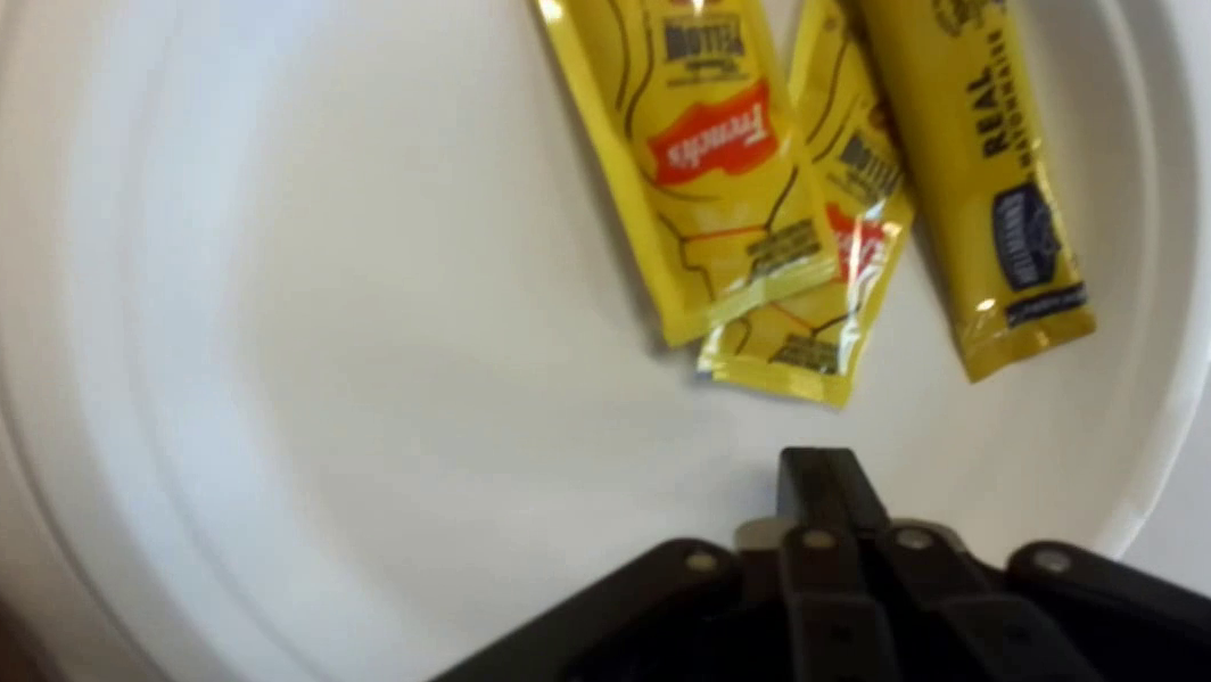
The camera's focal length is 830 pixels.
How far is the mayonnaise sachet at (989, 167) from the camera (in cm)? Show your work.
Physical size ≈ 2.6 cm
Endpoints: (915, 190), (1042, 152)
Size in the image = √((1042 - 915)² + (190 - 152)²) = 133 px
Distance = focal length · physical size / size in the image = 830 · 2.6 / 133 = 16.2 cm
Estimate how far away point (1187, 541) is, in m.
0.226
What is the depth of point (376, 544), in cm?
16.4
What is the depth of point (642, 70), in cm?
14.6
